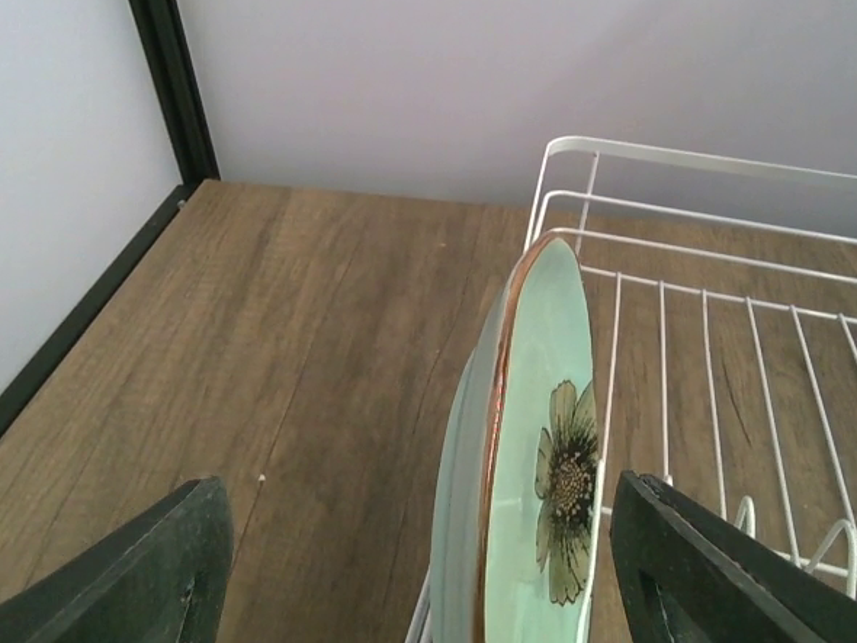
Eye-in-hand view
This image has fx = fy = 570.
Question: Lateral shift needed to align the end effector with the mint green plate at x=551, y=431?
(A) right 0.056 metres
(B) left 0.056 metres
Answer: A

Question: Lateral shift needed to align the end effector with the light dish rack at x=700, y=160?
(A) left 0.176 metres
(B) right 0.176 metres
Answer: B

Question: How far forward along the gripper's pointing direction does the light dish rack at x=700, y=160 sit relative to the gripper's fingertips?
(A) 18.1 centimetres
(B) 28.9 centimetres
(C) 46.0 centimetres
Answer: B

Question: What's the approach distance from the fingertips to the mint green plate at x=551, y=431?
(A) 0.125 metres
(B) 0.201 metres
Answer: A

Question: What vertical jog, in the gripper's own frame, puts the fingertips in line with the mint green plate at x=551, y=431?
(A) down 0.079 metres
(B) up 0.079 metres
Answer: A

